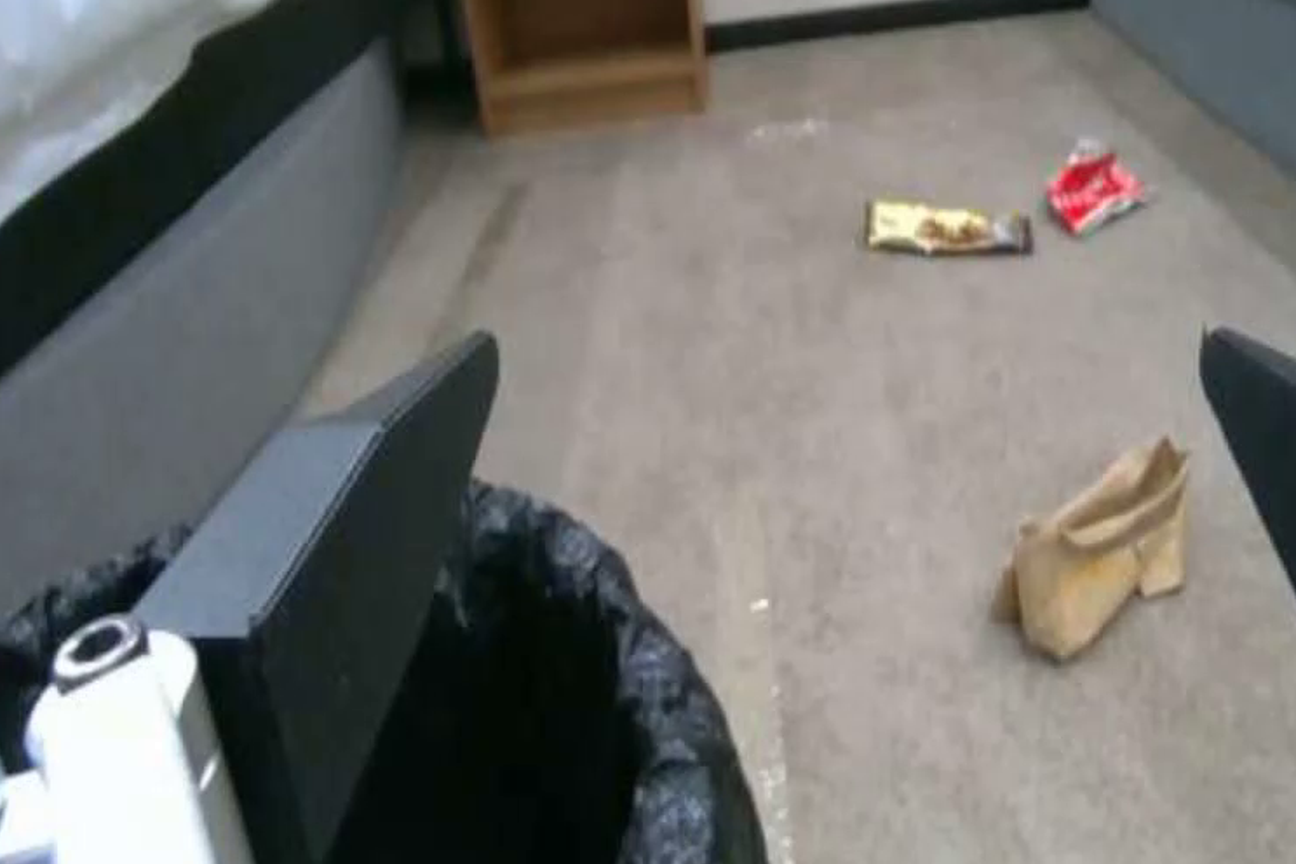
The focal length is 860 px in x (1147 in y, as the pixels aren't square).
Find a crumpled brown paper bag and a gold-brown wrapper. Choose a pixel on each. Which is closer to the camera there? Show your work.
Crumpled brown paper bag: pixel (1096, 551), depth ≈ 59.6 cm
Gold-brown wrapper: pixel (946, 227), depth ≈ 106.6 cm
Depths: 59.6 < 106.6
Answer: crumpled brown paper bag
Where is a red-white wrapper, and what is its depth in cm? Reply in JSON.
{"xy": [1096, 187], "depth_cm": 109.6}
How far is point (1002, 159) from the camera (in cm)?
125.9
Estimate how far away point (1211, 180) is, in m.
1.14
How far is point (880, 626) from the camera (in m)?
0.62
